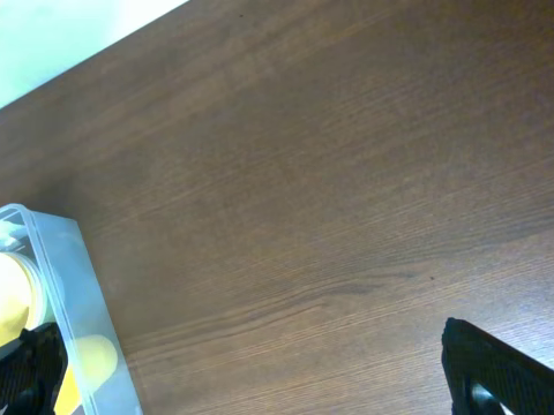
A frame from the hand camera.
pixel x=286, y=194 distance to camera	432 millimetres
est. distance pixel x=240, y=264 to pixel x=323, y=363	140 millimetres
real distance pixel x=320, y=239 to pixel x=1, y=262	373 millimetres
